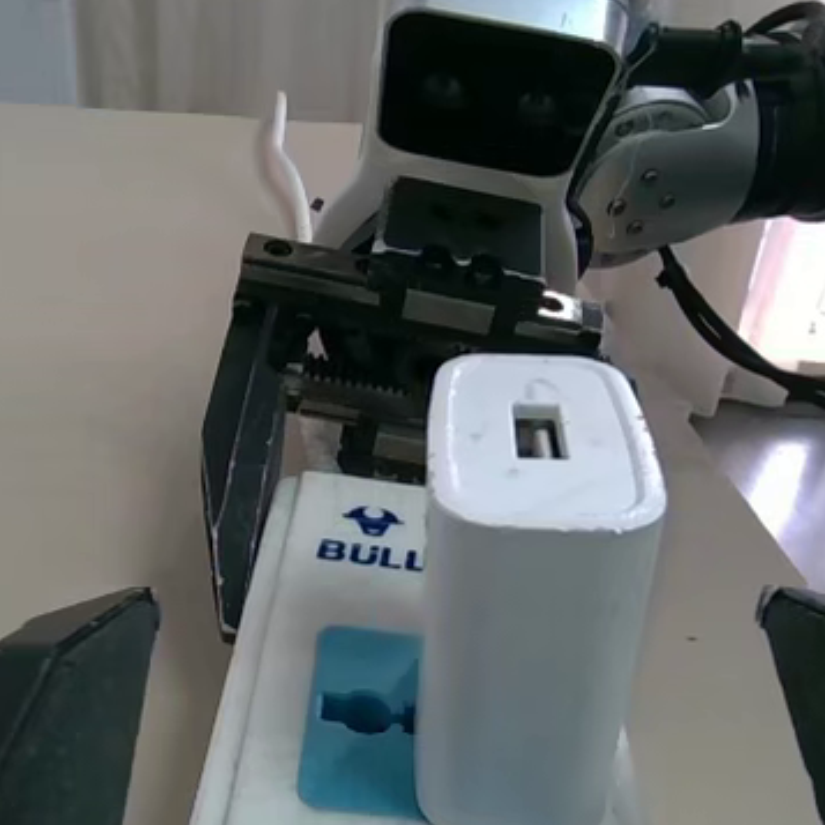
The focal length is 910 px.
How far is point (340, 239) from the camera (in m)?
0.211
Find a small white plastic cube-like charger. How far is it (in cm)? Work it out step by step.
Pixel: (544, 467)
Endpoints: (426, 595), (646, 604)
Span in the image = √((646 - 426)² + (604 - 595)²) = 220 px
Actual span ≈ 2.2 cm
Depth = focal length × actual span / span in the image = 910 × 2.2 / 220 = 9.1 cm
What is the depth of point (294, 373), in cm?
20.3
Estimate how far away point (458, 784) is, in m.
0.103
